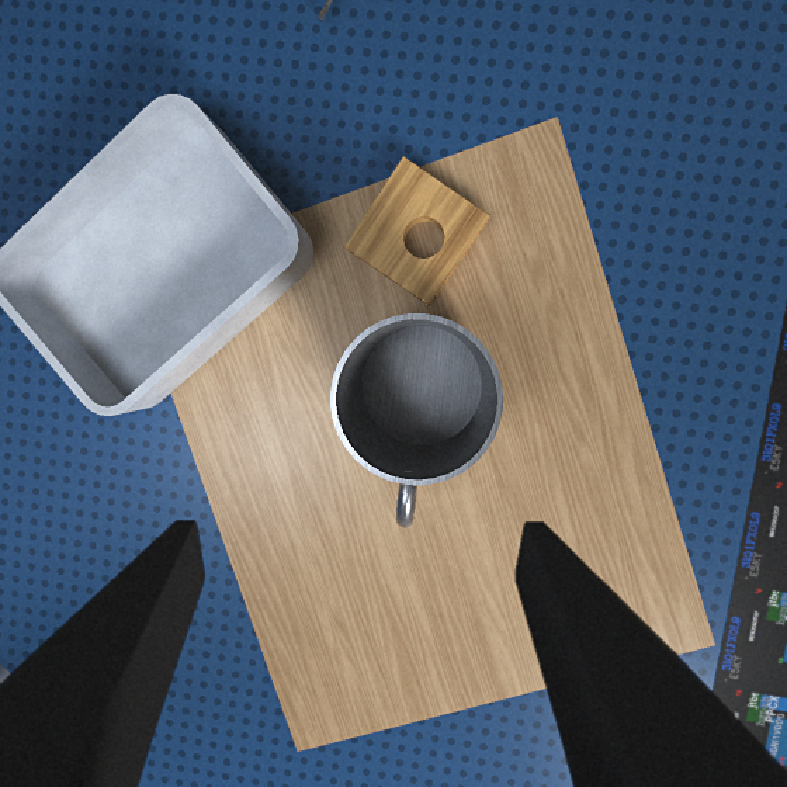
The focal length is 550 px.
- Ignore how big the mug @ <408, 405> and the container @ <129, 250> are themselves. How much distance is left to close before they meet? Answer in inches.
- about 2.7 inches
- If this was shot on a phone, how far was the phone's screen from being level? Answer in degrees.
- about 7 degrees
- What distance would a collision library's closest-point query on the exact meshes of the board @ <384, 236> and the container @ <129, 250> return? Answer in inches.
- about 1.0 inches
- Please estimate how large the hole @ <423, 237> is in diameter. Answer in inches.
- about 1.1 inches
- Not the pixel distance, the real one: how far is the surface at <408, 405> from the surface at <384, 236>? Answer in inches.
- about 4.5 inches
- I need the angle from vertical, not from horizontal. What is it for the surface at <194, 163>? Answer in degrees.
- about 90 degrees
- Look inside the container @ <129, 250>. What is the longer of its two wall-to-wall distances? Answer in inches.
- about 6.7 inches
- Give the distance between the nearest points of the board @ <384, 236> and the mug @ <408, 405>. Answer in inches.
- about 0.4 inches
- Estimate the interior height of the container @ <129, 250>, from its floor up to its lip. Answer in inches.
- about 1.4 inches
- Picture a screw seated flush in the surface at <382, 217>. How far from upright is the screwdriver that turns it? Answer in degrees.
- about 0 degrees
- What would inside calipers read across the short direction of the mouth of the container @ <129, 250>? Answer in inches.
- about 4.7 inches
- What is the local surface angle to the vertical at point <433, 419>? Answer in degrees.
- about 90 degrees
